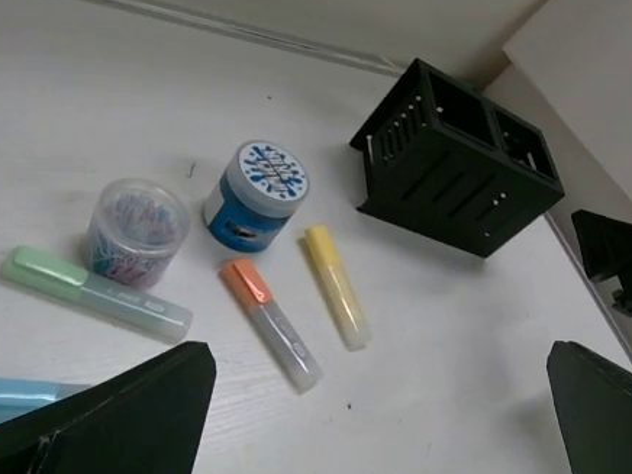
A gripper closing on the mint green marker at (28, 267) needs an opening of about 2.3 centimeters.
Measured across, the black two-compartment box comes to 21.9 centimeters.
When the black two-compartment box and the mint green marker at (28, 267) are compared by camera distance, the farther is the black two-compartment box.
